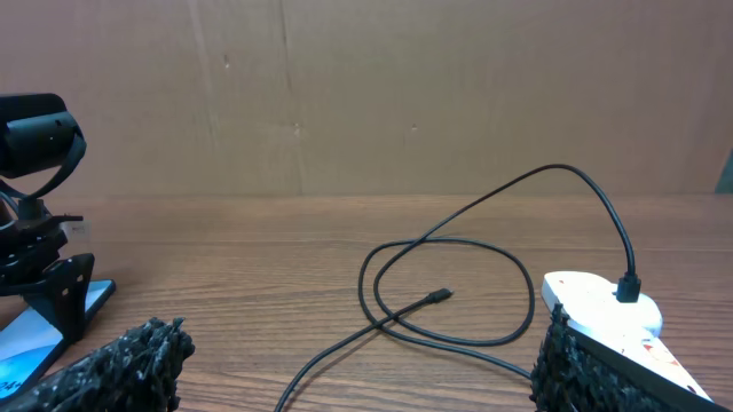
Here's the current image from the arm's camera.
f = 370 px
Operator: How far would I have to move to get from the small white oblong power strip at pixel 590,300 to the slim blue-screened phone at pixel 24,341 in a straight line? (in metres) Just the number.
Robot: 0.511
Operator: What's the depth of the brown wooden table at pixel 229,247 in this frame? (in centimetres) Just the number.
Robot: 50.5
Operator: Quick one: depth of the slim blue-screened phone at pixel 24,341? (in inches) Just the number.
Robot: 13.8
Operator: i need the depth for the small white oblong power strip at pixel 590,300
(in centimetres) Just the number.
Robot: 29.7
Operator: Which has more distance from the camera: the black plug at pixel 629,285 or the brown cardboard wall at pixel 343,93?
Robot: brown cardboard wall
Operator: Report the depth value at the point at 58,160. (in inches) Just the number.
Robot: 13.2
